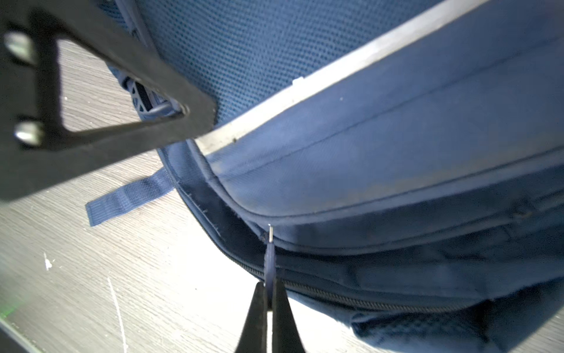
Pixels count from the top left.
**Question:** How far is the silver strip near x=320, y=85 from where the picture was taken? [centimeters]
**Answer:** 7.6 cm.

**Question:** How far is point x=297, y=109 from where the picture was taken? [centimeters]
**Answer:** 8.1 cm.

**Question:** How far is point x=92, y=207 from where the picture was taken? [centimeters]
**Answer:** 22.1 cm.

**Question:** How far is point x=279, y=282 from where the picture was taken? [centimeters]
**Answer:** 8.5 cm.

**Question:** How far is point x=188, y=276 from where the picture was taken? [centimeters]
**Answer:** 19.4 cm.

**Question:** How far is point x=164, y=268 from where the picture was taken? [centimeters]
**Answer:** 20.1 cm.

